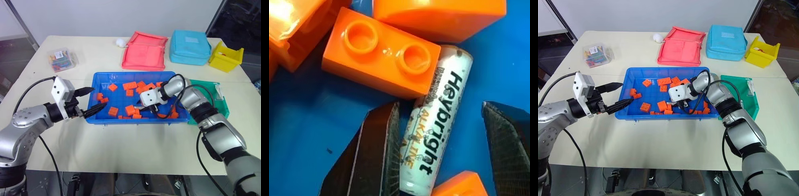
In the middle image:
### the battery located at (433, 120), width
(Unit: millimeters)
Approx. 14 millimeters

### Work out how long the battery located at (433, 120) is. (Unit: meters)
Approx. 0.050 meters

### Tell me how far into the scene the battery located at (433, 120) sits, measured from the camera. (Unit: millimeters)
Approx. 101 millimeters

